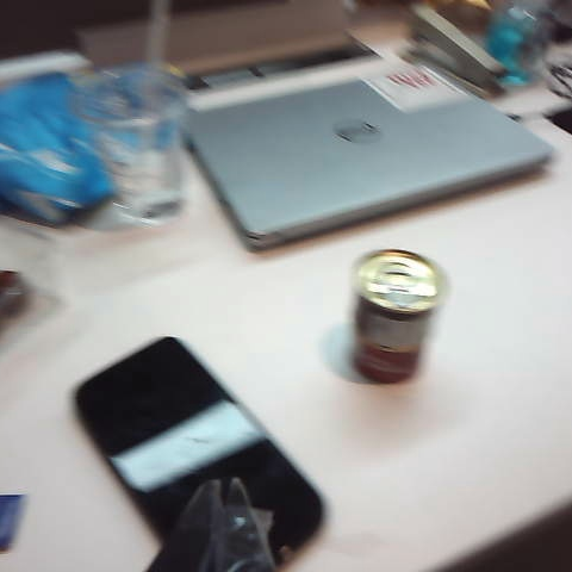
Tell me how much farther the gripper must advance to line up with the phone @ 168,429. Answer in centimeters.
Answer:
17.9 cm along the approach axis.
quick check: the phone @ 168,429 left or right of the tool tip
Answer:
Left, I think.
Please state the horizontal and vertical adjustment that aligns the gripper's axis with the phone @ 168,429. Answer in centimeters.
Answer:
You'd move 5.7 cm to the left and 15.4 cm down.
